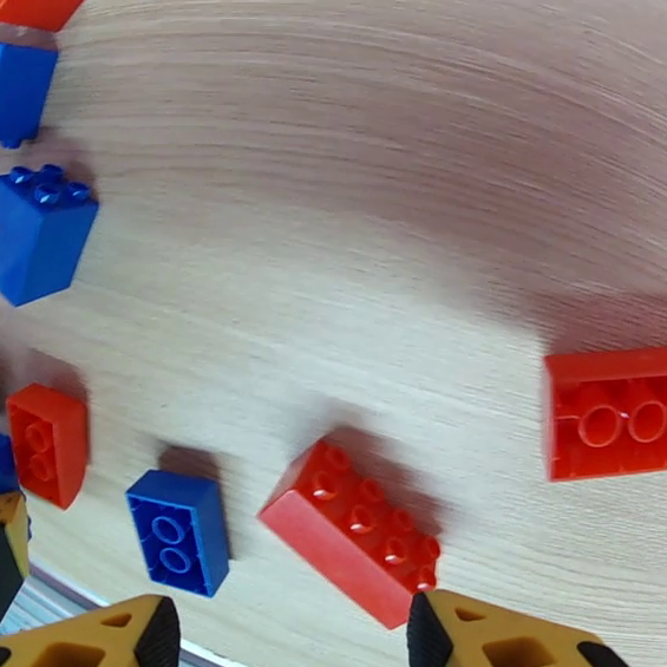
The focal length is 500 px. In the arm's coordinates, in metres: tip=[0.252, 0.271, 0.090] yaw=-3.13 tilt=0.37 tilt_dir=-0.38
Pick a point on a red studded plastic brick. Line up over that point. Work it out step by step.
Red studded plastic brick: pixel (351, 545)
Going straight down, the gripper lands at: (377, 440)
Offset right in the image ≈ -0.001 m
Offset up in the image ≈ -0.022 m
Image right, in the arm's axes = (cos(yaw), sin(yaw)) = (cos(-3.13), sin(-3.13)) = (-1.000, -0.012)
Image up, in the arm's axes = (-sin(yaw), cos(yaw)) = (0.012, -1.000)
Move = offset right × image right + offset up × image up = -0.001 × (-1.000, -0.012) + (-0.022) × (0.012, -1.000) = (0.001, 0.022) m
New position = tip + move = (0.252, 0.271) + (0.001, 0.022) = (0.253, 0.293) m
Distance to move = √(0.001² + 0.022²) = 0.022 m
Lined up already (within 0.02 m)? 0.022 ≥ 0.02, so no
